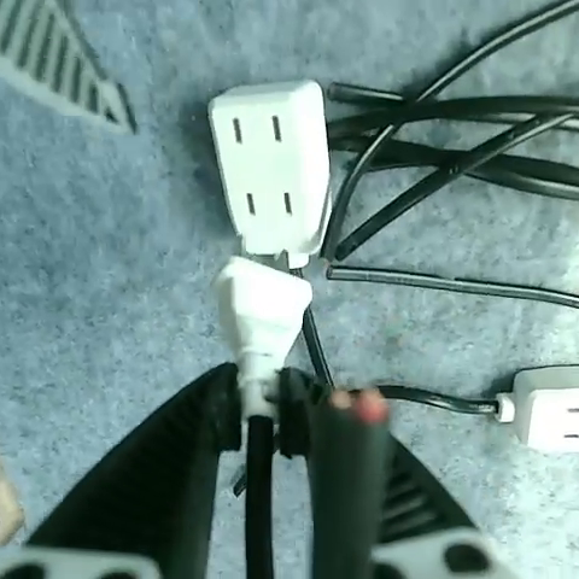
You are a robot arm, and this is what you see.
What would you say the width of the outlet block seen at (272, 163) is in cm? 3.2 cm.
Estimate the camera's range to the held plug seen at (261, 305). Measure in cm. 13.7 cm.
Estimate the actual length of the outlet block seen at (272, 163). Measure in cm. 5.0 cm.
